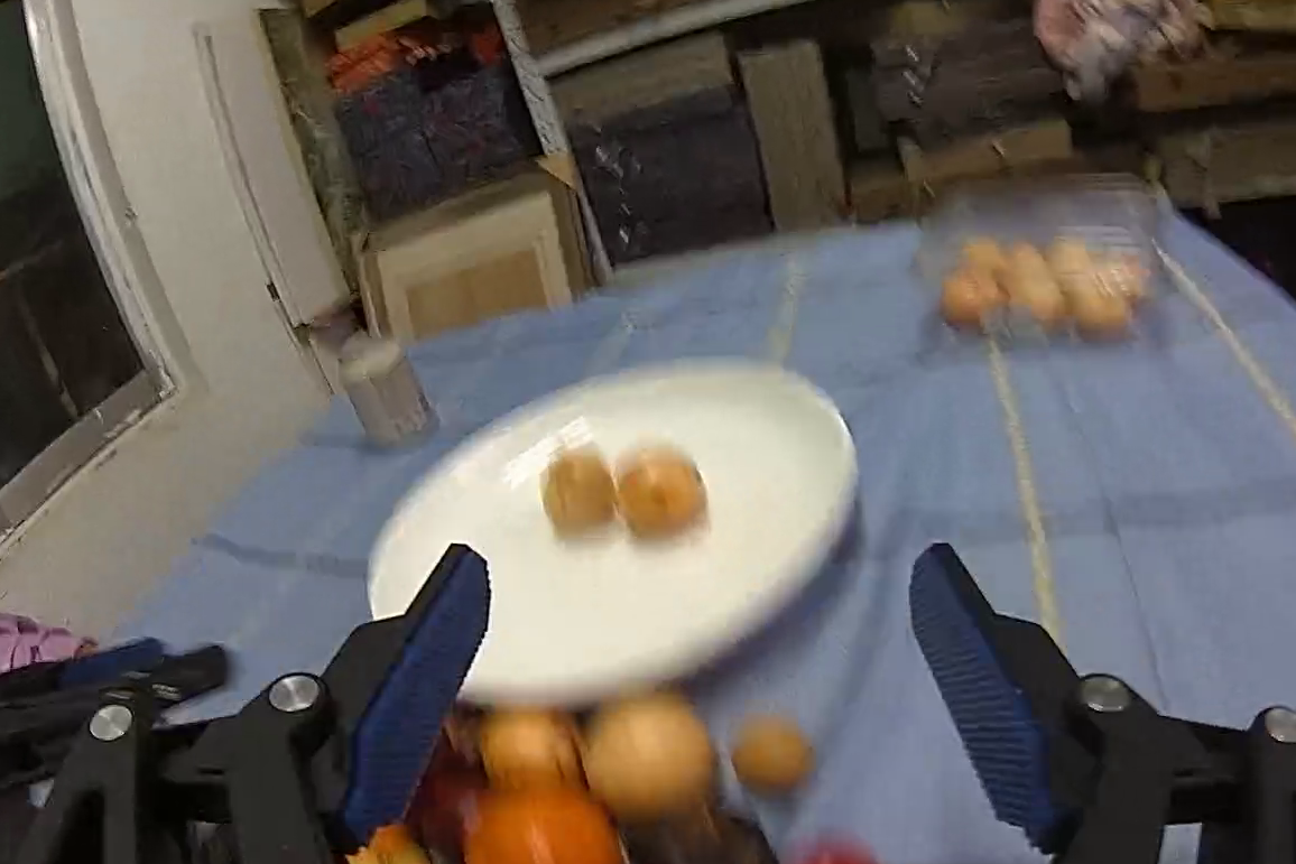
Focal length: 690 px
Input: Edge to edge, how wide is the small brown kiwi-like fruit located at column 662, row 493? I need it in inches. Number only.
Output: 1.6
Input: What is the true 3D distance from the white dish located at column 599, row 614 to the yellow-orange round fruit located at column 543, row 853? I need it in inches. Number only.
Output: 6.0
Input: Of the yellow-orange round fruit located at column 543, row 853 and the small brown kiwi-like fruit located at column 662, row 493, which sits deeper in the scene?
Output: small brown kiwi-like fruit
